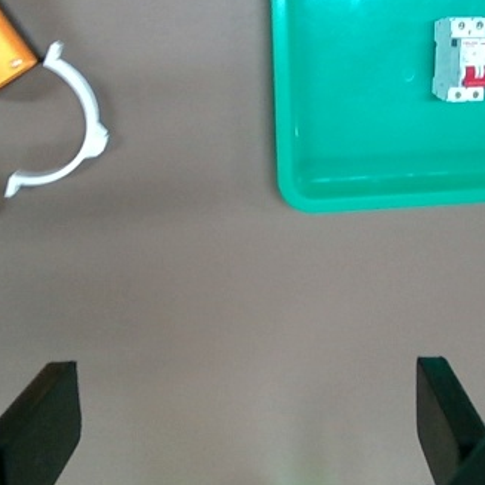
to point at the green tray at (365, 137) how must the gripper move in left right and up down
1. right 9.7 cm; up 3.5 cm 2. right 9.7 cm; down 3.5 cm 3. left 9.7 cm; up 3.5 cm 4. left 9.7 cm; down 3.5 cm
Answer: 1
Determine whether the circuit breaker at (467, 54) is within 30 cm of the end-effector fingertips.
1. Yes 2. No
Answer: 2
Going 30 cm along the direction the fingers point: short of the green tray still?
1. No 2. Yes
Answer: 2
